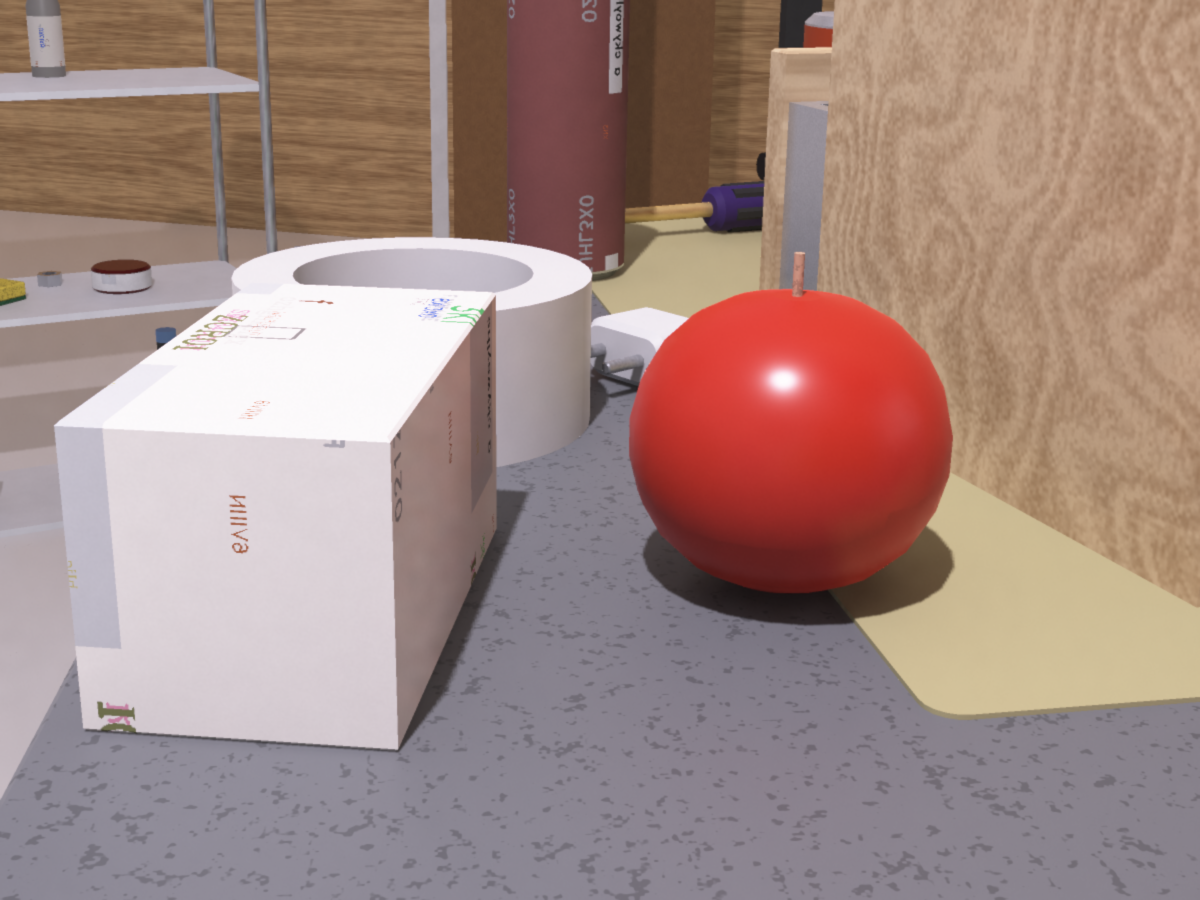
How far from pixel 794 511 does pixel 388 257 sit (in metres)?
0.23

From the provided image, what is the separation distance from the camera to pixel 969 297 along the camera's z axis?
0.46 m

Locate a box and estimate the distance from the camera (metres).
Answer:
(282, 515), 0.304 metres

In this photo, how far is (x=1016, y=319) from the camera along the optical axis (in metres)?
0.44

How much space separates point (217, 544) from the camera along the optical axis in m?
0.31

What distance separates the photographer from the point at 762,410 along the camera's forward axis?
354mm

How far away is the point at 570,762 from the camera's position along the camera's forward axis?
31.6 cm

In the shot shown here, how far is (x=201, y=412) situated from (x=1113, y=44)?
0.24m

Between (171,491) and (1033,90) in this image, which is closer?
(171,491)

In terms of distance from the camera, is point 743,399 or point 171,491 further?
point 743,399

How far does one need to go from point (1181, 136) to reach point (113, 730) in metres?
0.27

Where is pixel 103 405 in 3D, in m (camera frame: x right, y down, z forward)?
(-0.097, -0.009, 0.313)

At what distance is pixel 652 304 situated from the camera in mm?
674

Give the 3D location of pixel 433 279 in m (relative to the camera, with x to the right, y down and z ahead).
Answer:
(-0.057, -0.058, 0.549)

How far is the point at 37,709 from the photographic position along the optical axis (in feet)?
5.87

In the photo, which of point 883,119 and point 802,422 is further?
point 883,119

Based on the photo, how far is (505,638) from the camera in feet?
1.21

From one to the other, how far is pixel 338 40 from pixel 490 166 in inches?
63.58
